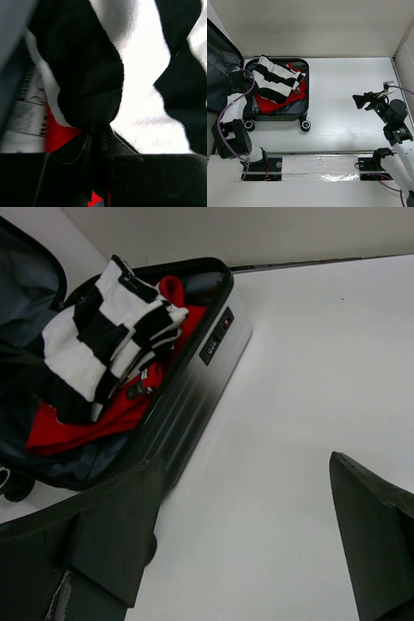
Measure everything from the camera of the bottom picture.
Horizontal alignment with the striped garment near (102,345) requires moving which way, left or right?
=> left
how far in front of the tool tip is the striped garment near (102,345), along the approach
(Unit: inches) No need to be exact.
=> 11 in
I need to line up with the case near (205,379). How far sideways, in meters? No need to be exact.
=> left 0.07 m
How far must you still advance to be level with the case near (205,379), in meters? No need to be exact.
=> 0.28 m
